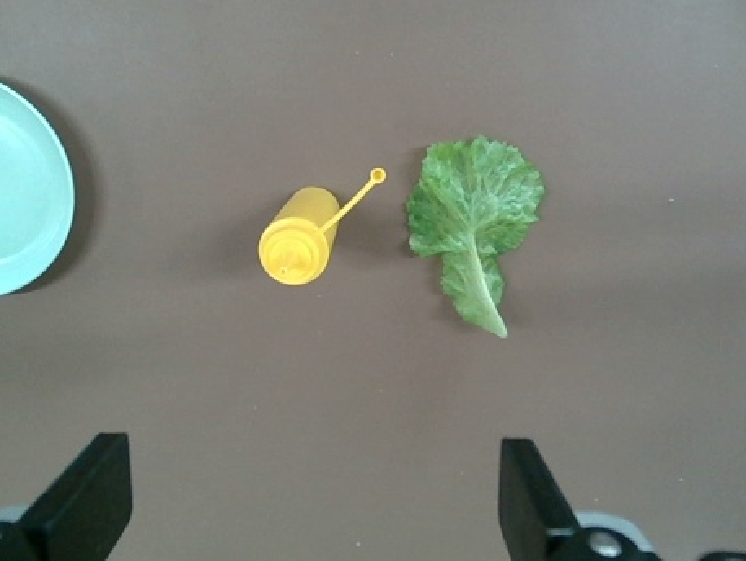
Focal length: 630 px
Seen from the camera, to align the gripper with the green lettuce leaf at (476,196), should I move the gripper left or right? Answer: right
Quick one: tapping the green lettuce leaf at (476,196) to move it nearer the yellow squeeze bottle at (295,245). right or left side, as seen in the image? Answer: right
